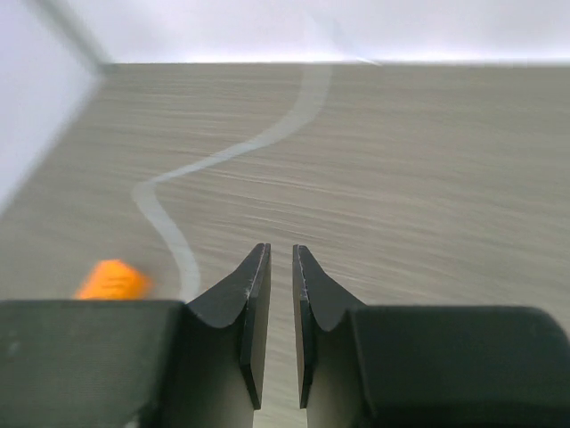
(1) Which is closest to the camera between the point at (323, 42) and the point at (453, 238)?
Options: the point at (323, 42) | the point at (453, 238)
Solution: the point at (453, 238)
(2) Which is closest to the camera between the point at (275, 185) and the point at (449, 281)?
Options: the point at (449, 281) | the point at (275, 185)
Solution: the point at (449, 281)
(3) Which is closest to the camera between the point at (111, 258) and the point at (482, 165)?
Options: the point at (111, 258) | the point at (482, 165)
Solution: the point at (482, 165)
